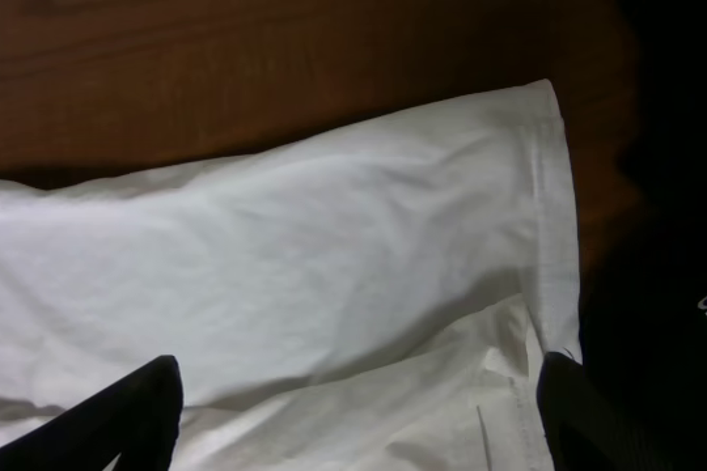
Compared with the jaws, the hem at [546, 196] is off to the right.
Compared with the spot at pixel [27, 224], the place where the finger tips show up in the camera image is lower.
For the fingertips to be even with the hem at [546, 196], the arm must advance 14.0 centimetres.
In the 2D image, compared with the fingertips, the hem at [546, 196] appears higher.
